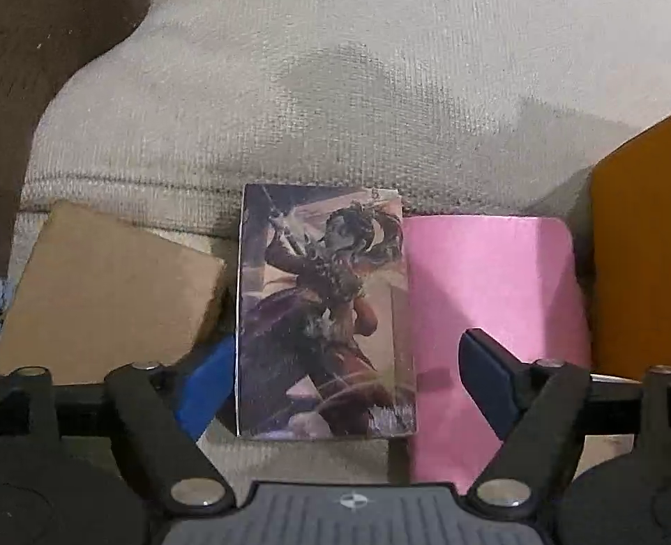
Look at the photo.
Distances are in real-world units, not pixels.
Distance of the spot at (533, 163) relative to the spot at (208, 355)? 13.9cm
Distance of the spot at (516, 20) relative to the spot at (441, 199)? 9.8cm
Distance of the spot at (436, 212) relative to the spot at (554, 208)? 4.9cm
